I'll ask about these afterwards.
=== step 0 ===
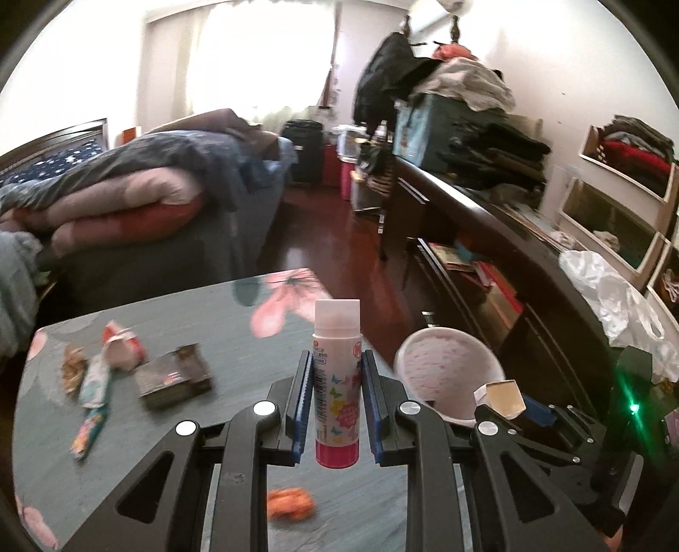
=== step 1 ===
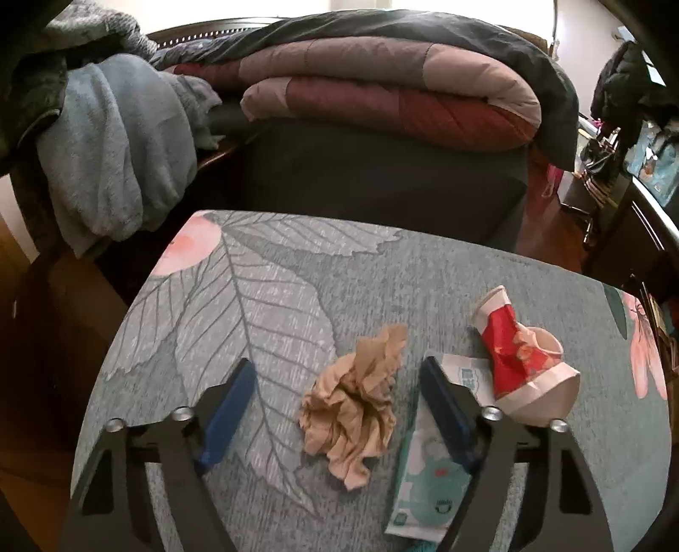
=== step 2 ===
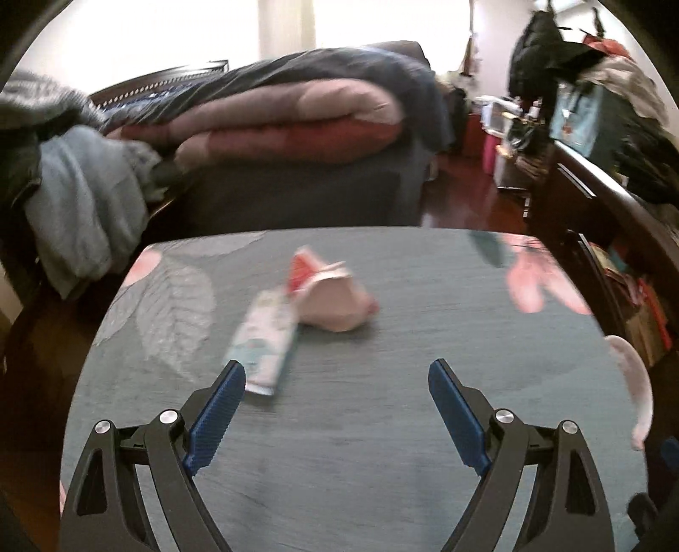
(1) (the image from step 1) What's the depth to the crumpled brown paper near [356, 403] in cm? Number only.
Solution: 9.6
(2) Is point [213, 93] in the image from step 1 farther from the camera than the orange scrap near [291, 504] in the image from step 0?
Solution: Yes.
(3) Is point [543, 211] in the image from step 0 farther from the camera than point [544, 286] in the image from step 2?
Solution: Yes.
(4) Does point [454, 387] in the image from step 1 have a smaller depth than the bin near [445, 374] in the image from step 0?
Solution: Yes.
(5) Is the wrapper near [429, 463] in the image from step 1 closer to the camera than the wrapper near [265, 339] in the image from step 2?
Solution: Yes.
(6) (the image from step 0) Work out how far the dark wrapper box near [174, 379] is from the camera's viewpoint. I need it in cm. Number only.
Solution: 22.5
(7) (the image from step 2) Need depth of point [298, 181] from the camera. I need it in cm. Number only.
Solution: 47.4
